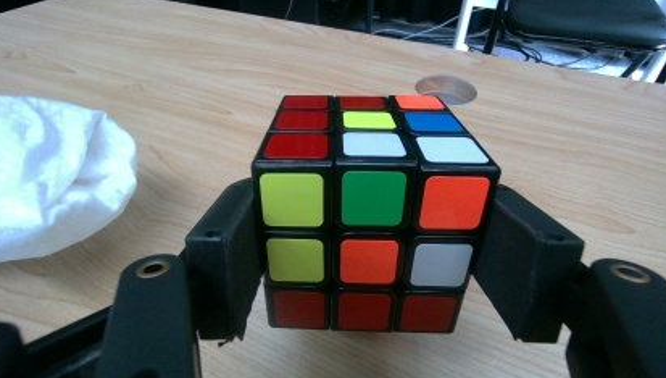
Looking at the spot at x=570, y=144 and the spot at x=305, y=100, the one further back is the spot at x=570, y=144.
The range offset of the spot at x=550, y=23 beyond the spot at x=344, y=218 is 788 millimeters.
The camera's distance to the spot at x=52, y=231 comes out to 115 millimeters.
